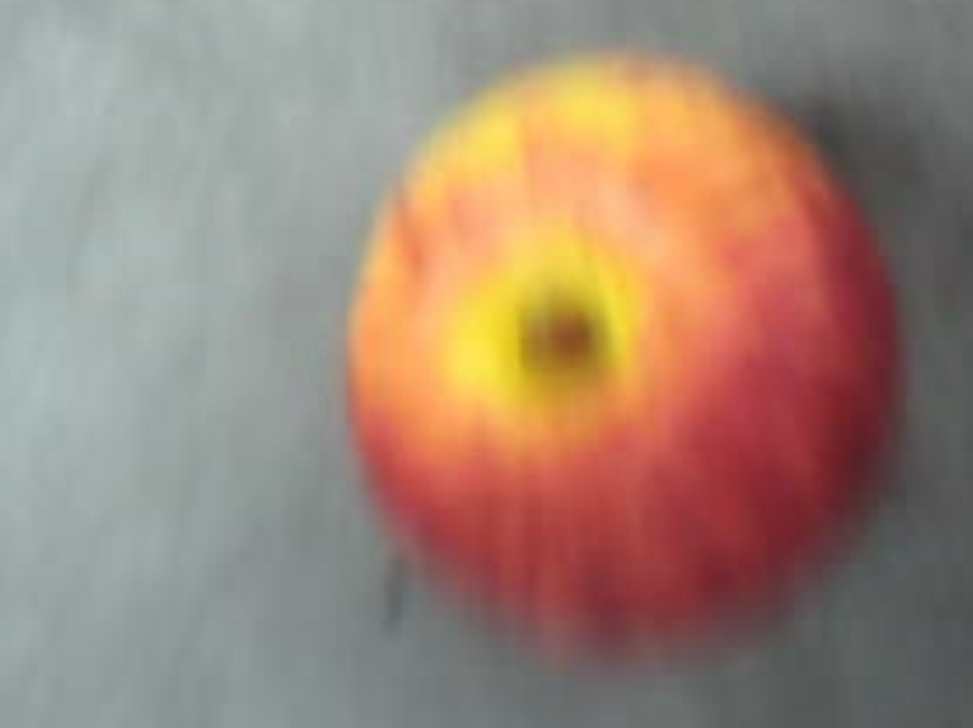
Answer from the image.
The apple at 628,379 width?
Roughly 6.9 cm.
